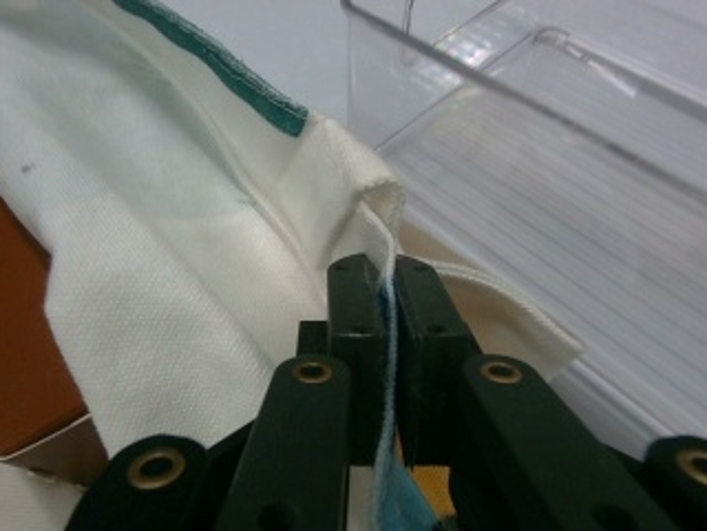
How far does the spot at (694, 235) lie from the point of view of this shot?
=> 184 mm
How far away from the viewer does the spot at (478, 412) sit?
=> 65 mm
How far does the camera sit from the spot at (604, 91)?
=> 226 mm
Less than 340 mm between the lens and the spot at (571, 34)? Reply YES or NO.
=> YES
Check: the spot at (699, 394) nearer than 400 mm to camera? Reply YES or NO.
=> YES
